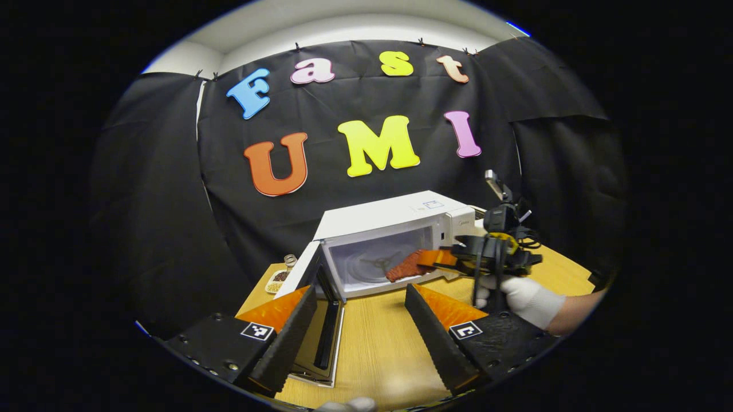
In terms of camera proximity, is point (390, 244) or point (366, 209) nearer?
point (366, 209)

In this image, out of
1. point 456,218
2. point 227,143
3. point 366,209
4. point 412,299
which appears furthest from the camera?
point 227,143

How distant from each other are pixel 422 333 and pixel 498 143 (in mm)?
1094

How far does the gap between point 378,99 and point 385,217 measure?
0.69 meters

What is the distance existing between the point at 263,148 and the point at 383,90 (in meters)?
0.66

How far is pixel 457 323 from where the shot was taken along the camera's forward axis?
7.6 centimetres

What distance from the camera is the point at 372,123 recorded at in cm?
76.0

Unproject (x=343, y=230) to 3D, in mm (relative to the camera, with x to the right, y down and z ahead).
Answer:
(-47, 54, 405)

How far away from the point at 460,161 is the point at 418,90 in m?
0.48

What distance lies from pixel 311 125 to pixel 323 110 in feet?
0.33

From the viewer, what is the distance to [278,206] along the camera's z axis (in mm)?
749

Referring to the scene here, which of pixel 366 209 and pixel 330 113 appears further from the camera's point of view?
pixel 330 113

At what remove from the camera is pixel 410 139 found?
793 mm

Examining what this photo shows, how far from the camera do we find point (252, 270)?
0.78m

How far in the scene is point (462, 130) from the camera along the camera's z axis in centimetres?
76.5

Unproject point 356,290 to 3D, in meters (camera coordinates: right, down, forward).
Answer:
(-0.023, 0.258, 0.462)

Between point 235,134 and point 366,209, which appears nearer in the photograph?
point 366,209

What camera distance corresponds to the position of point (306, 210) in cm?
77.5

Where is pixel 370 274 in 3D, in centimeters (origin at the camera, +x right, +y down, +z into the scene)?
(1.8, 22.1, 51.6)

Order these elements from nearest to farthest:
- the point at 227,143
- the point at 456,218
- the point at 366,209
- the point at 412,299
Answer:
1. the point at 412,299
2. the point at 456,218
3. the point at 366,209
4. the point at 227,143

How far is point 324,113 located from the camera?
0.71 metres

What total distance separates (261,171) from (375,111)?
612 millimetres

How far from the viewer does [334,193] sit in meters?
0.79
